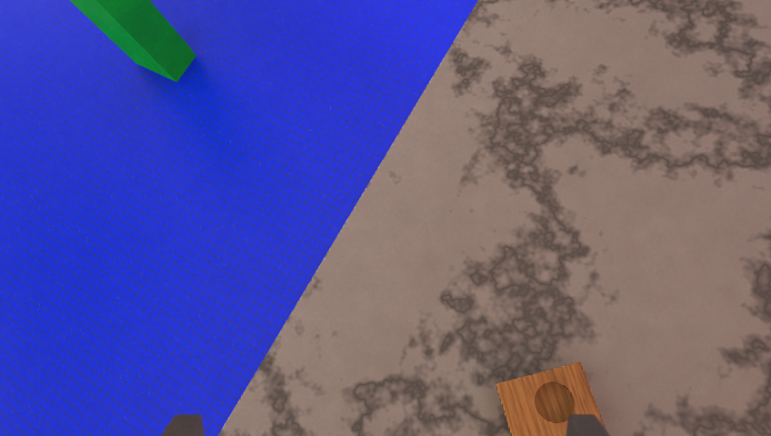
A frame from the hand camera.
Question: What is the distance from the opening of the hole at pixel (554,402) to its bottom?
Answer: 0.01 m

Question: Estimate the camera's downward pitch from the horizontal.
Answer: 68 deg

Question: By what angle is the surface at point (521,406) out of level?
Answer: 0 deg

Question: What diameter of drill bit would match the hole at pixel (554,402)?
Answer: 0.03 m

